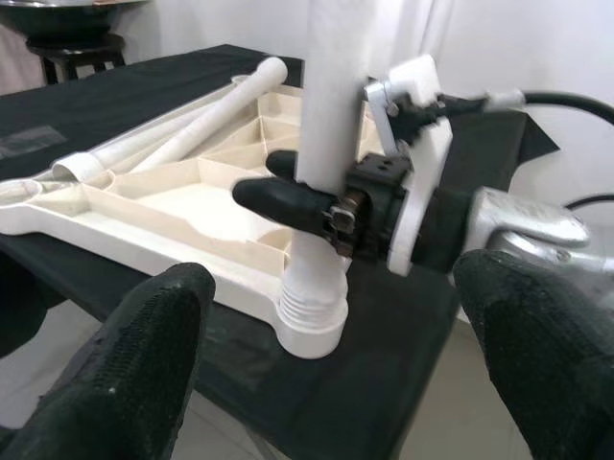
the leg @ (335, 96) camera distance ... 18.3 cm.
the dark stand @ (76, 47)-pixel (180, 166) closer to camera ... Pixel (180, 166).
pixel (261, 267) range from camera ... 31.9 cm.
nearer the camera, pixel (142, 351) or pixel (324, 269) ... Pixel (142, 351).
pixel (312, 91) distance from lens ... 18.7 cm.
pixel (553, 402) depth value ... 6.5 cm.
